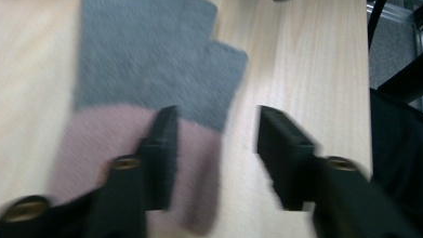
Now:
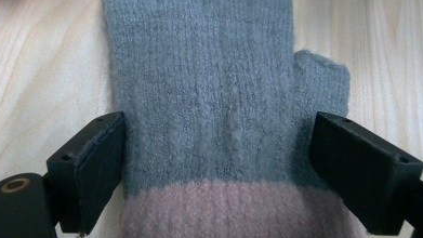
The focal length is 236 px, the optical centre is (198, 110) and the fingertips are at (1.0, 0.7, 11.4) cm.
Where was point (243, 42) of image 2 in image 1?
[172, 30]
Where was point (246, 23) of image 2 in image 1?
[177, 20]
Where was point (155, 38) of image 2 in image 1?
[113, 21]
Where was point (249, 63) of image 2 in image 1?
[171, 42]
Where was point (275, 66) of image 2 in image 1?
[190, 47]
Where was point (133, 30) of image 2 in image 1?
[98, 15]
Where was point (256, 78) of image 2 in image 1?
[173, 51]
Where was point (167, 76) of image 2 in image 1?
[115, 46]
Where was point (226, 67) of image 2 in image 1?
[154, 44]
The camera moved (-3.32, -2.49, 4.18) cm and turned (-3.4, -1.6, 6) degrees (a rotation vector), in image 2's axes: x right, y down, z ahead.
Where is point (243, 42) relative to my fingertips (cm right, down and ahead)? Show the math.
Match in image 1: (172, 30)
Lens distortion: small
With the camera's turn undone = (172, 30) rotated by (3.4, 1.6, -6) degrees = (169, 17)
Disparity in x = 169 - 243 = -74 px
Pixels from centre = 169 - 198 = -29 px
Depth = (focal length · move right - pixels from centre · move ahead) / disparity = (236 · (-3.32) - (-29) · 4.18) / (-74) = (-783.52 - (-121.22)) / (-74) = -662.3 / (-74) = 8.9 cm
Right of the camera = (x - centre x) · depth / focal length = (243 - 198) · 8.9 / 236 = 1.7 cm
Down from the camera = (y - centre y) · depth / focal length = (42 - 110) · 8.9 / 236 = -2.6 cm
From the fingertips = (right, down, depth) - fingertips = (1.7, -2.6, 8.9) - (1.0, 0.7, 11.4) = (0.7, -3.3, -2.5) cm
Between the fingers? no
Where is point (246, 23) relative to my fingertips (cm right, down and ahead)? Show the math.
Match in image 1: (177, 20)
Lens distortion: small
With the camera's turn undone = (177, 20) rotated by (3.4, 1.6, -6) degrees = (173, 6)
Disparity in x = 173 - 246 = -73 px
Pixels from centre = 173 - 198 = -25 px
Depth = (focal length · move right - pixels from centre · move ahead) / disparity = (236 · (-3.32) - (-25) · 4.18) / (-73) = (-783.52 - (-104.5)) / (-73) = -679.02 / (-73) = 9.3 cm
Right of the camera = (x - centre x) · depth / focal length = (246 - 198) · 9.3 / 236 = 1.9 cm
Down from the camera = (y - centre y) · depth / focal length = (23 - 110) · 9.3 / 236 = -3.4 cm
From the fingertips = (right, down, depth) - fingertips = (1.9, -3.4, 9.3) - (1.0, 0.7, 11.4) = (0.9, -4.1, -2.1) cm
Between the fingers? no
